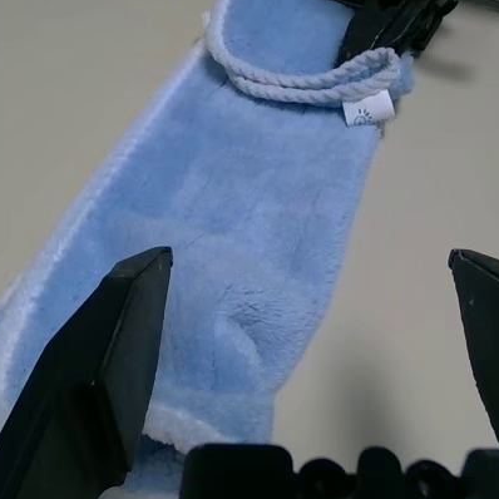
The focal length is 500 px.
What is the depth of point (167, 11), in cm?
31.1
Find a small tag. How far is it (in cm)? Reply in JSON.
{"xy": [370, 110], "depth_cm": 22.8}
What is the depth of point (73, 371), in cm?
7.4
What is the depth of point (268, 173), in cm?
21.5
